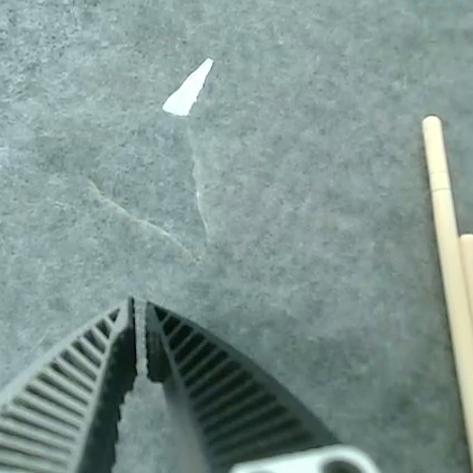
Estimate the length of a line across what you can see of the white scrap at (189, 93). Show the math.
Real span ≈ 2.1 cm
Edges: (170, 114), (209, 72)
Span in pixels = √((209 - 170)² + (114 - 72)²) = 57 px
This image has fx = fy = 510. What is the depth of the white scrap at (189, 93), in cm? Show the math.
Depth = focal length · real span / span in pixels = 510 · 2.1 / 57 = 18.8 cm
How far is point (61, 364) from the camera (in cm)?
10.5
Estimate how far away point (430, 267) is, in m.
0.158
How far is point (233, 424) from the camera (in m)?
0.089
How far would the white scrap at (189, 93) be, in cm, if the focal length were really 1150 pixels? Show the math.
Depth = focal length · real span / span in pixels = 1150 · 2.1 / 57 = 42.4 cm
